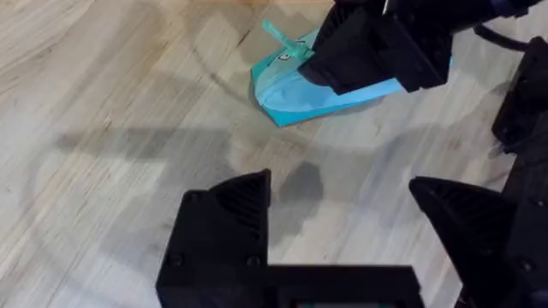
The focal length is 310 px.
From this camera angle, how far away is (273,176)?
1.202ft

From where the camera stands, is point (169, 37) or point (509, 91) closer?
point (169, 37)

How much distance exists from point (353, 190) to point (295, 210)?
83 millimetres

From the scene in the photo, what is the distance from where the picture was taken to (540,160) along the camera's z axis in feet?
1.566

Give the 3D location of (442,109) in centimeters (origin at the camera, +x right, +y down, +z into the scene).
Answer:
(25.1, -6.9, 45.8)

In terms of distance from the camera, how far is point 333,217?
389 mm

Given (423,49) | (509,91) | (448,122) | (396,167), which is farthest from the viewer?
(509,91)

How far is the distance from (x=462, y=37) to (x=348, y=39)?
38.6cm

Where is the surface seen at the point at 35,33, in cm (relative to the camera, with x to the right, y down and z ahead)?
(-22.6, -11.8, 29.9)

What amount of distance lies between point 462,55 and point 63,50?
1.737ft

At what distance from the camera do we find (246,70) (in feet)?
1.196

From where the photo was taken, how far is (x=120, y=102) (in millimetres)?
319

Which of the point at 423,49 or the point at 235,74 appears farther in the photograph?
the point at 235,74

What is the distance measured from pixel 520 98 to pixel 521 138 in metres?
0.064

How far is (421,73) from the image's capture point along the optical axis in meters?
0.195

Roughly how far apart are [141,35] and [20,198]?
0.641 feet

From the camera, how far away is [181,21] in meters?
0.344

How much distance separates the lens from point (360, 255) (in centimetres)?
39.8

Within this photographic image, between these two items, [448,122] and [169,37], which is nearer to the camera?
[169,37]

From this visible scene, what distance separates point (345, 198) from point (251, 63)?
20.3 cm

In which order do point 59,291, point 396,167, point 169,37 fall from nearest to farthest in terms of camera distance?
point 59,291 → point 169,37 → point 396,167

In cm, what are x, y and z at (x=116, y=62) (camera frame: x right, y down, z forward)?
(-15.9, -9.8, 32.0)

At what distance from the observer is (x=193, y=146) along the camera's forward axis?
0.339 m
